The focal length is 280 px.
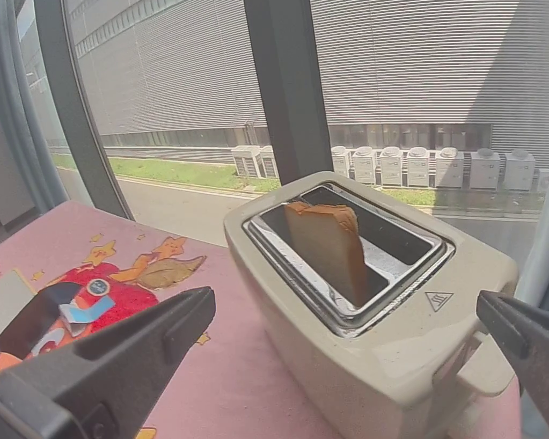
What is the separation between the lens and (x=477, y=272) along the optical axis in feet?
0.43

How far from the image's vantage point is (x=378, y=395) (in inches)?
4.37

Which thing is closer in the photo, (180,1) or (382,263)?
(382,263)

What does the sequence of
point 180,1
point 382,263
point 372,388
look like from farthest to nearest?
point 180,1 > point 382,263 > point 372,388

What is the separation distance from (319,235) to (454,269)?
3.38 inches

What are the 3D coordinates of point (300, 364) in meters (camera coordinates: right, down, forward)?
(0.014, 0.107, 0.202)

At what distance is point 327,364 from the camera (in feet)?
0.46

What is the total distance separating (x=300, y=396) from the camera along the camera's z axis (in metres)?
0.26

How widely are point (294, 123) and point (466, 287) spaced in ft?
1.72

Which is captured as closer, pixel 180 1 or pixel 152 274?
pixel 152 274

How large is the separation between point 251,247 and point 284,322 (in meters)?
0.07

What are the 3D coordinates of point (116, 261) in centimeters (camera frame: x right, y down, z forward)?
(-30.5, 8.8, 53.3)

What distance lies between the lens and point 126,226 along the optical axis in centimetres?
64.1

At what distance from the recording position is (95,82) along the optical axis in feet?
3.89

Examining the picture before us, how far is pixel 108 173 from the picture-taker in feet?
5.07

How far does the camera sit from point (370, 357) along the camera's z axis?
0.12 m

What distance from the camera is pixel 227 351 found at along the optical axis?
0.33 metres

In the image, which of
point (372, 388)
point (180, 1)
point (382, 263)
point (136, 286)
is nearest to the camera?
point (372, 388)

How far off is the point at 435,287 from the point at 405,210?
81 millimetres

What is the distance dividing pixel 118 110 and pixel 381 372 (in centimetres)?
142.6

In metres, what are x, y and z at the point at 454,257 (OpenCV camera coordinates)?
(0.106, 0.028, 0.149)

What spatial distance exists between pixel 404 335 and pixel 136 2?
117.2 centimetres

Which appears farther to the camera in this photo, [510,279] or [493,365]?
[510,279]
